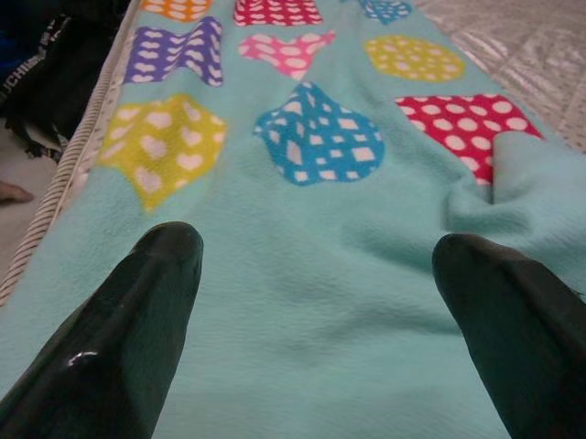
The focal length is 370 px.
Query: What's the as-the-crow-flies distance from the surface at (569, 216) to the surface at (374, 21)? Tell me briefly.
Result: Around 451 mm.
Query: Relative to the surface at (473, 337), how far back does the surface at (393, 58) sit? Tell me briefly.
Result: Just about 394 mm.
Query: Which one is closer up, the surface at (374, 21) or the surface at (130, 47)? Tell me briefly.
Result: The surface at (130, 47) is closer.
